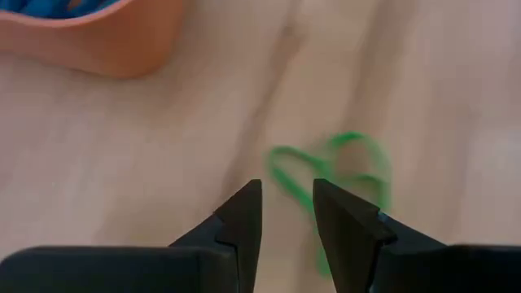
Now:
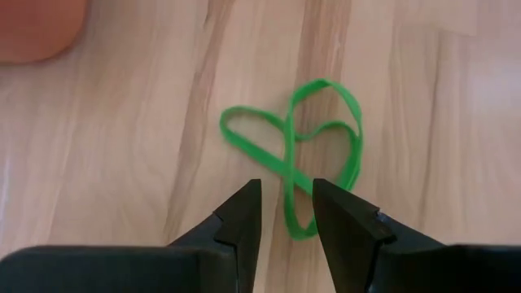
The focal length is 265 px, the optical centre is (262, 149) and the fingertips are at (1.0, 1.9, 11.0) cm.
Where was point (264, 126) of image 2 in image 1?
[305, 165]
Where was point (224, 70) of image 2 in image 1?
[278, 112]
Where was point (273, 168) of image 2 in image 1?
[305, 202]
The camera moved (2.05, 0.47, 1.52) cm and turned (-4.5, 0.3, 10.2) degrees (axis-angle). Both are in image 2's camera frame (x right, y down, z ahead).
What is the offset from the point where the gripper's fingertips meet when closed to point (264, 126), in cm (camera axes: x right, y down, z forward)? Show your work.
In image 1: (305, 165)
Lens distortion: small
Corrected for the turn = (305, 165) rotated by (4.5, -0.3, -10.2) degrees = (304, 137)
Parallax in x = 304 − 264 = 40 px
Pixels from centre = 304 − 262 = 42 px
Depth = (focal length × move right − pixels from centre × move ahead) / parallax = (265 × 2.05 − 42 × 1.52) / 40 = (543.25 − 63.84) / 40 = 479.41 / 40 = 12.0 cm
Right of the camera = (x − centre x) × depth / focal length = (264 − 262) × 12.0 / 265 = 0.1 cm
Down from the camera = (y − centre y) × depth / focal length = (126 − 149) × 12.0 / 265 = -1.0 cm
From the fingertips = (right, down, depth) − fingertips = (0.1, -1.0, 12.0) − (1.0, 1.9, 11.0) = (-0.9, -2.9, 1.0) cm
Is that point where the fingertips would close? no
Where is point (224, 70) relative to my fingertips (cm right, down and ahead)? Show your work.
In image 1: (278, 112)
Lens distortion: small
Corrected for the turn = (278, 112) rotated by (4.5, -0.3, -10.2) degrees = (268, 88)
Parallax in x = 268 − 224 = 44 px
Pixels from centre = 268 − 262 = 6 px
Depth = (focal length × move right − pixels from centre × move ahead) / parallax = (265 × 2.05 − 6 × 1.52) / 44 = (543.25 − 9.12) / 44 = 534.13 / 44 = 12.1 cm
Right of the camera = (x − centre x) × depth / focal length = (224 − 262) × 12.1 / 265 = -1.7 cm
Down from the camera = (y − centre y) × depth / focal length = (70 − 149) × 12.1 / 265 = -3.6 cm
From the fingertips = (right, down, depth) − fingertips = (-1.7, -3.6, 12.1) − (1.0, 1.9, 11.0) = (-2.7, -5.5, 1.1) cm
Is that point where the fingertips would close? no
